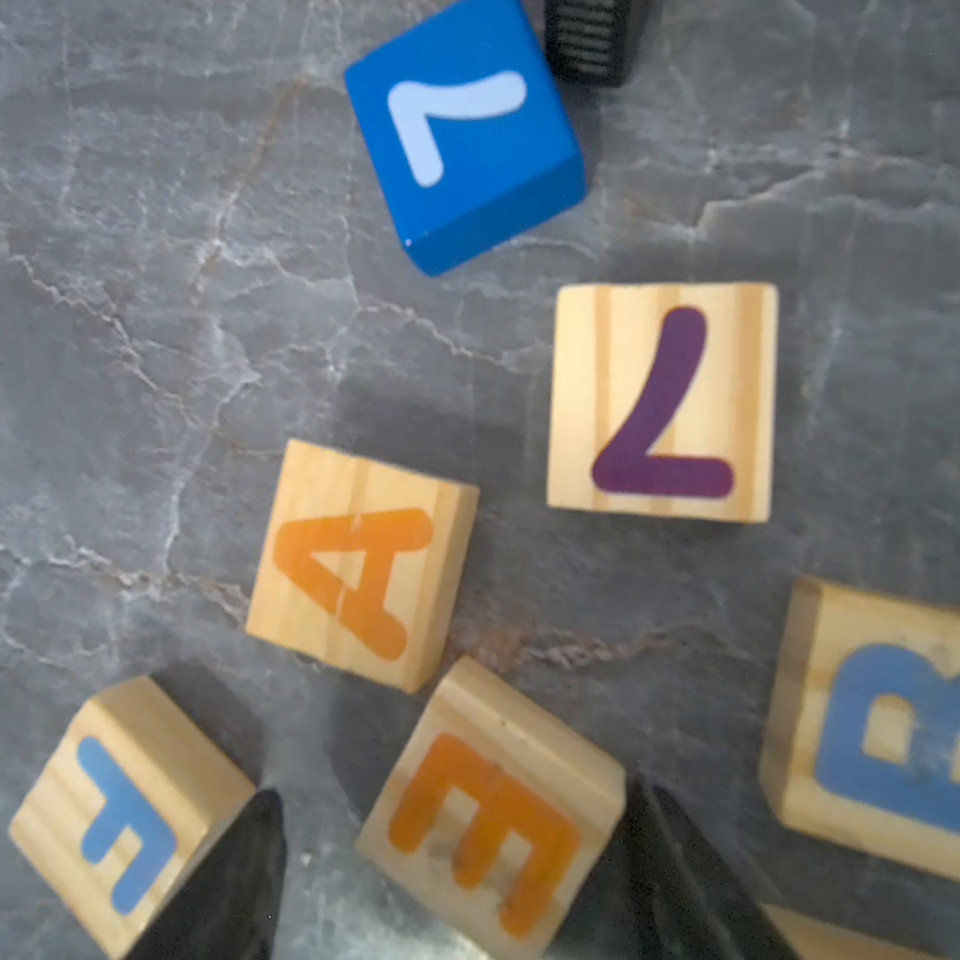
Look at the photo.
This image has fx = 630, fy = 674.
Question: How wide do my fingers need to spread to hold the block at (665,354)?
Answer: Edge to edge, the block at (665,354) spans 1.1 inches.

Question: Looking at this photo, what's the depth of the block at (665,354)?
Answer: By my estimate, the block at (665,354) is 3.4 inches from the camera.

